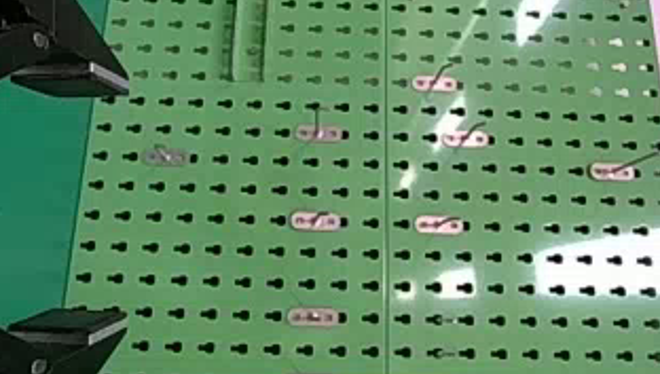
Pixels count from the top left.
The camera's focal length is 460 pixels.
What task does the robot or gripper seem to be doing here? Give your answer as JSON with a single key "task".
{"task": "possibly hanging items on or taking items off the hooks; the gripper is open and holds nothing"}
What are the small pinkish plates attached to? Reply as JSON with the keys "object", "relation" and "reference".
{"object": "small pinkish plates", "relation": "on", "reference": "green perforated board"}
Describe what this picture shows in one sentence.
A green board full of dark keyhole-shaped holes has several small pale hook plates mounted on it, with two black gripper fingers reaching in from the left.
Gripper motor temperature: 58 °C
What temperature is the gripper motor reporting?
58 °C
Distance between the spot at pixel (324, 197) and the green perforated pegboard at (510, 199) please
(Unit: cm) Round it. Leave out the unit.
31
